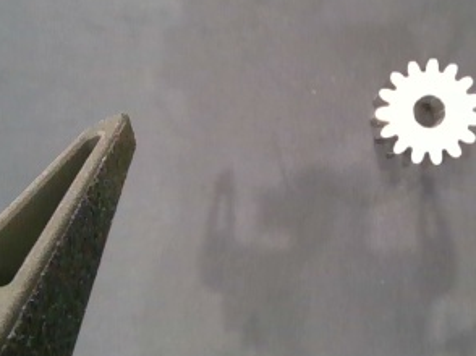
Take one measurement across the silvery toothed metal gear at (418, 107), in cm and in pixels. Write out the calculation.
True size ≈ 4.6 cm
Edge pixels: (379, 92), (469, 127)
Size in the image = √((469 − 379)² + (127 − 92)²) = 97 px
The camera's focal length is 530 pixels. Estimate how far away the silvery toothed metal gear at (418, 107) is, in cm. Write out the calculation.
Distance = focal length × true size / size in the image = 530 × 4.6 / 97 = 25.1 cm
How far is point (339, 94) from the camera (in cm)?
28.4
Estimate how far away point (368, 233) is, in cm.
28.2
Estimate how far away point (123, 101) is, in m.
0.289
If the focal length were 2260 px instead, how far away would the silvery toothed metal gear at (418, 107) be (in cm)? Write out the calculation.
Distance = focal length × true size / size in the image = 2260 × 4.6 / 97 = 107.2 cm
